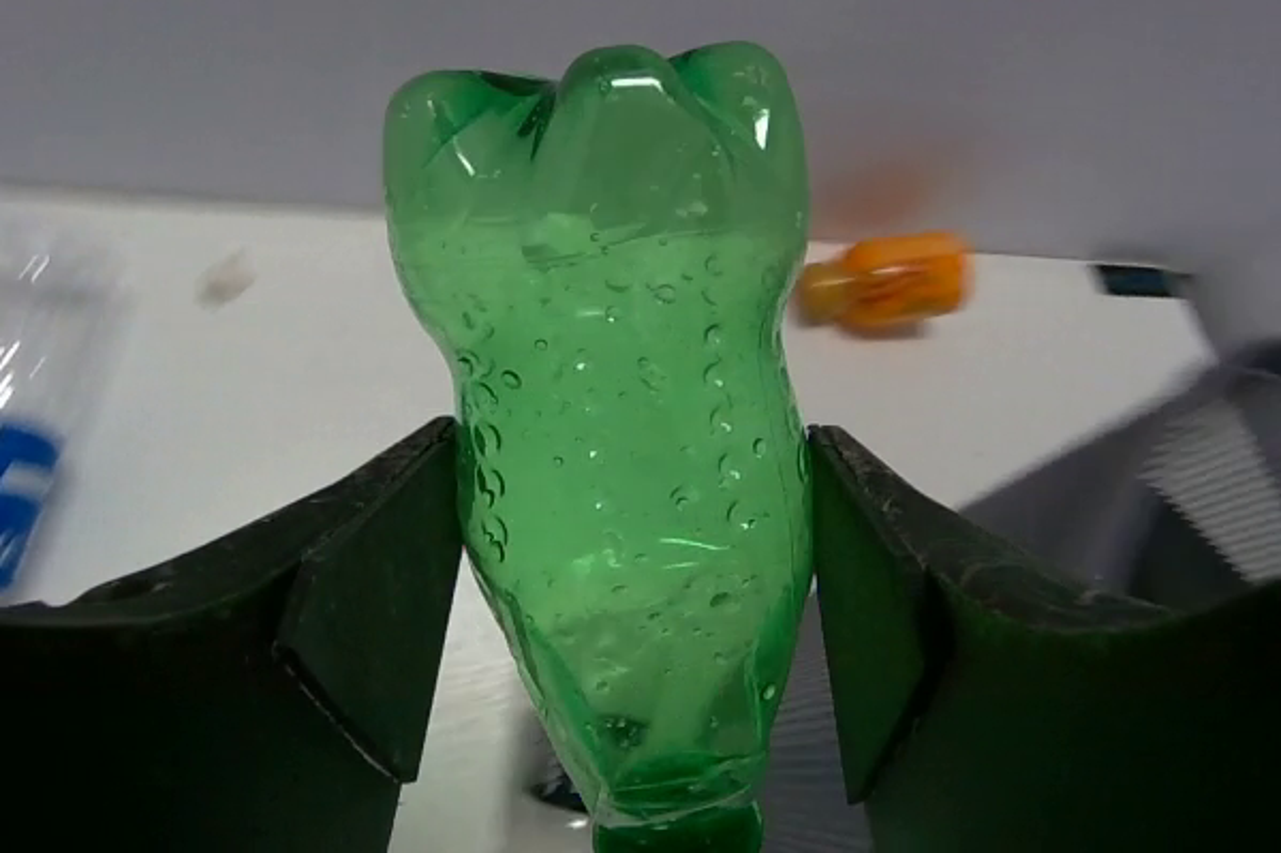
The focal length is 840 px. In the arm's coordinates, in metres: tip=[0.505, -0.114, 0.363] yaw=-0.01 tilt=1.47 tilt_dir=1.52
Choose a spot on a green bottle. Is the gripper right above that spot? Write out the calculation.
Green bottle: at (610, 407)
Spot straight below the gripper: (637, 442)
Offset right in the picture ≈ -0.013 m
Offset up in the picture ≈ -0.008 m (as if seen from straight overhead; perspective puts the point's pixel above the landing spot)
Picture right, in the arm's axes = (cos(yaw), sin(yaw)) = (cos(-0.01), sin(-0.01)) = (1.000, -0.010)
Picture up, in the arm's axes = (-sin(yaw), cos(yaw)) = (0.010, 1.000)
Move = offset right × picture right + offset up × picture up = -0.013 × (1.000, -0.010) + (-0.008) × (0.010, 1.000) = (-0.013, -0.008) m
New position = tip + move = (0.505, -0.114) + (-0.013, -0.008) = (0.492, -0.122) m
Distance to move = √((-0.013)² + (-0.008)²) = 0.015 m
Lined up (within 0.02 m)? 0.015 < 0.02, so yes
